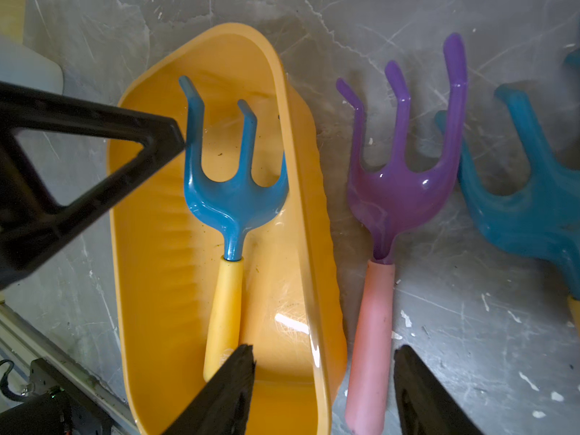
In the camera on the hand, the handle at (366, 402) is how much up or down from the gripper center line? No need to be exact. Answer: Estimate: 7 centimetres down.
What's the camera depth reading for the handle at (366, 402)? No need to be exact. Answer: I'd say 15 centimetres.
